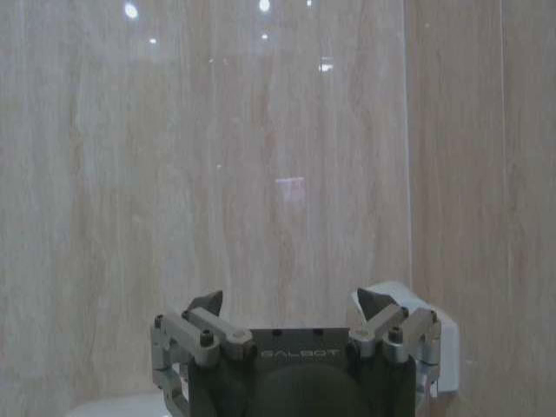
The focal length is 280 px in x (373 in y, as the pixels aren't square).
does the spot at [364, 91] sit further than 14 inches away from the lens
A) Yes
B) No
A
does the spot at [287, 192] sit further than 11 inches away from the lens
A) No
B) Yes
B
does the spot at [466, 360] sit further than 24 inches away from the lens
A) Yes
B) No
B
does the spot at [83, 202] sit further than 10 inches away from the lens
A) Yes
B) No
A
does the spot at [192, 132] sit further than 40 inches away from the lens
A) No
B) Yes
A
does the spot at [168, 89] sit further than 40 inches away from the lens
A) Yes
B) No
B
